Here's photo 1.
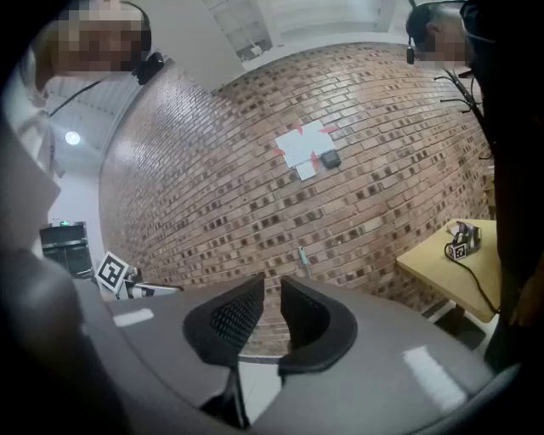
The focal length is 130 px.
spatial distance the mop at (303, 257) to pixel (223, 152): 0.872 m
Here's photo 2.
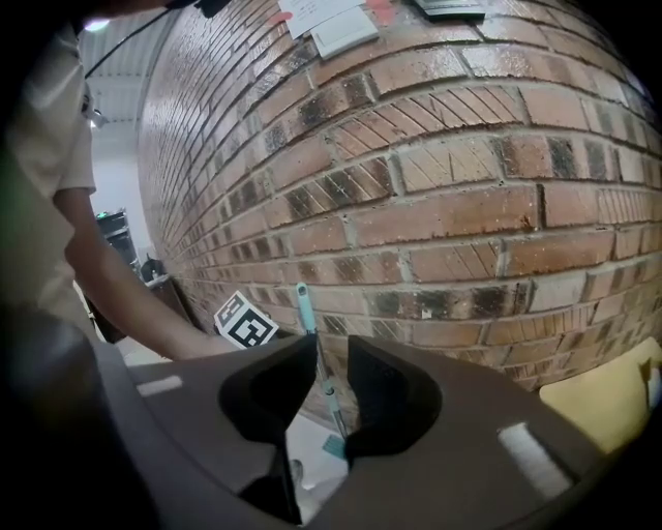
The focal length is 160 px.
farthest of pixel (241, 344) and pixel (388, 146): Pixel (241, 344)
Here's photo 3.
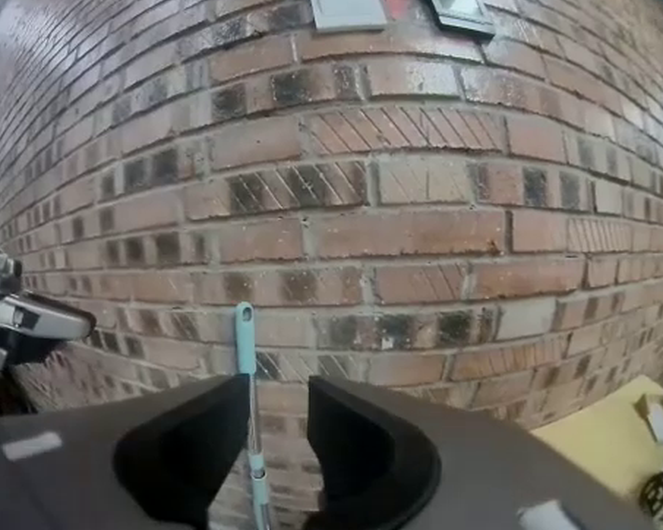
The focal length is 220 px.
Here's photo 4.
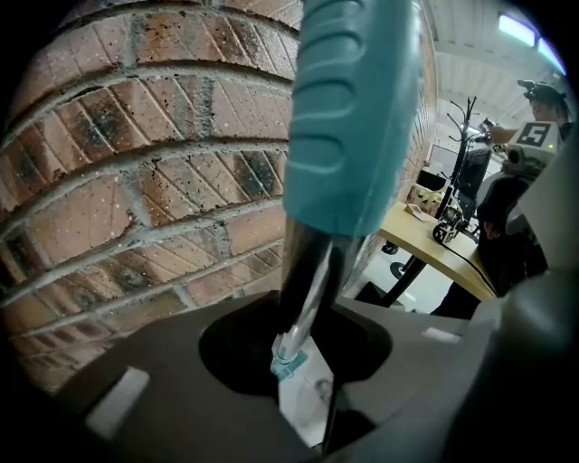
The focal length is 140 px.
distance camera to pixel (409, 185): 1.034 m
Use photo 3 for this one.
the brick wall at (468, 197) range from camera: 0.249 m
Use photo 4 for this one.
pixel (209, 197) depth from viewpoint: 0.105 m
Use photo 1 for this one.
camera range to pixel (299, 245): 0.715 m
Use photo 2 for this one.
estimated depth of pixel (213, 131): 0.277 m
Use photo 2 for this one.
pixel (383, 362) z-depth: 0.070 m
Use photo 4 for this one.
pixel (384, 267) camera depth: 1.271 m
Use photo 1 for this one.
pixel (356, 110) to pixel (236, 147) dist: 0.824 m
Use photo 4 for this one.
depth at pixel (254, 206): 0.140 m
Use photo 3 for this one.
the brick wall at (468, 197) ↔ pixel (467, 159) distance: 0.045 m
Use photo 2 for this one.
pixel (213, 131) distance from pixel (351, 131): 0.386 m
